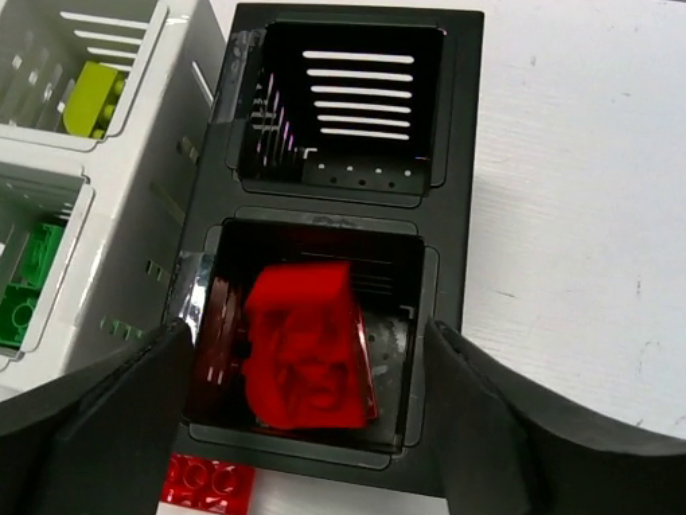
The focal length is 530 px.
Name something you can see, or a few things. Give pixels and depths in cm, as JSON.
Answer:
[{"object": "black container", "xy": [460, 119], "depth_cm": 20.4}, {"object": "green brick", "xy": [22, 296], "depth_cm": 27.2}, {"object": "white container", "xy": [167, 172], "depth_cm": 23.9}, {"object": "yellow brick", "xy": [97, 94], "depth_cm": 28.5}, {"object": "red brick", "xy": [308, 340], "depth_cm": 18.3}]

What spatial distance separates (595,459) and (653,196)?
0.320 m

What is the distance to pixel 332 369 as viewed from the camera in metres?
0.188

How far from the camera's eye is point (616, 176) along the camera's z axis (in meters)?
0.333

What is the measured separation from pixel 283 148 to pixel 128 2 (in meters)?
0.097

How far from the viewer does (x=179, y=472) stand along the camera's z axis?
273mm

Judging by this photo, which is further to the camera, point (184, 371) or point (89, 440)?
point (184, 371)

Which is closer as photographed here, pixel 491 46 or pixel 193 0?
pixel 193 0

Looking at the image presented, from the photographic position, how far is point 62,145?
0.214 meters

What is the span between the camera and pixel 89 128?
0.916 ft

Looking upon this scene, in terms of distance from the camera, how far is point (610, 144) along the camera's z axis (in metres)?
0.340

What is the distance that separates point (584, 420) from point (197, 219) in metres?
0.156

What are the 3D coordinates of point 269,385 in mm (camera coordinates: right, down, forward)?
(-26, 45, 184)

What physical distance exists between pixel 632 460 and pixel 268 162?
216 millimetres

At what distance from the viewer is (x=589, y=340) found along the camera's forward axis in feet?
0.989

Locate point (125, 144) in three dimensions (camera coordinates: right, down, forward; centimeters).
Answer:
(-8.9, -4.6, 21.4)

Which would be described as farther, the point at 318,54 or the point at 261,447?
the point at 318,54

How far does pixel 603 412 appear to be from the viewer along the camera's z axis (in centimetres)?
28.9
